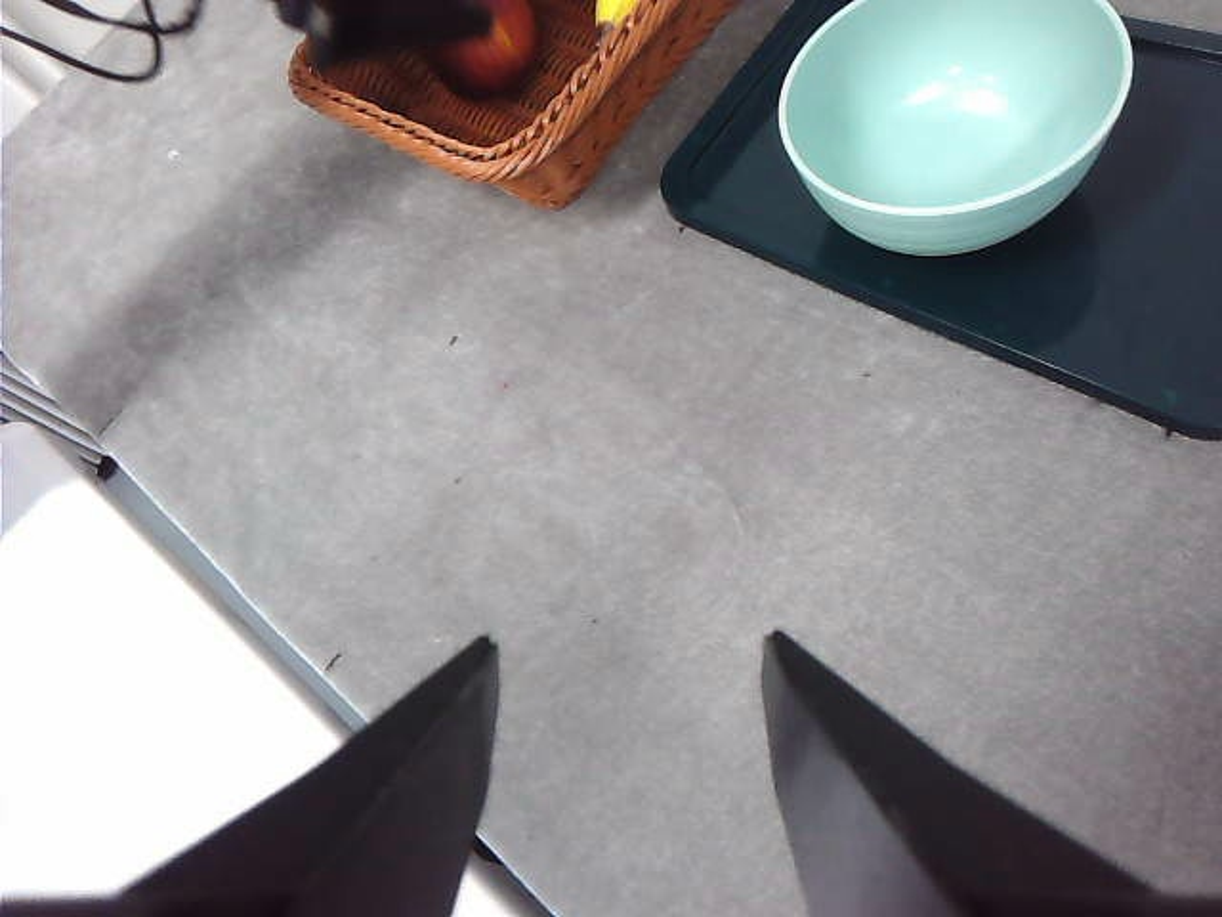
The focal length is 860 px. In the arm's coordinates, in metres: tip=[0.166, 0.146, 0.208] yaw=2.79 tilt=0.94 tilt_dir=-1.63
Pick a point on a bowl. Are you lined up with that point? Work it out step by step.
Bowl: pixel (955, 113)
Going straight down, the gripper lands at: (839, 824)
Gap right in the image ≈ 0.082 m
Gap up in the image ≈ 0.275 m
Image right, in the arm's axes = (cos(yaw), sin(yaw)) = (cos(2.79), sin(2.79)) = (-0.939, 0.344)
Image up, in the arm's axes = (-sin(yaw), cos(yaw)) = (-0.344, -0.939)
Move = gap right · image right + gap up · image up = 0.082 · (-0.939, 0.344) + 0.275 · (-0.344, -0.939) = (-0.172, -0.230) m
Target = tip + move = (0.166, 0.146) + (-0.172, -0.230) = (-0.006, -0.084) m
Distance to move = √((-0.172)² + (-0.230)²) = 0.287 m
Lined up (within 0.02 m)? 0.287 ≥ 0.02, so no
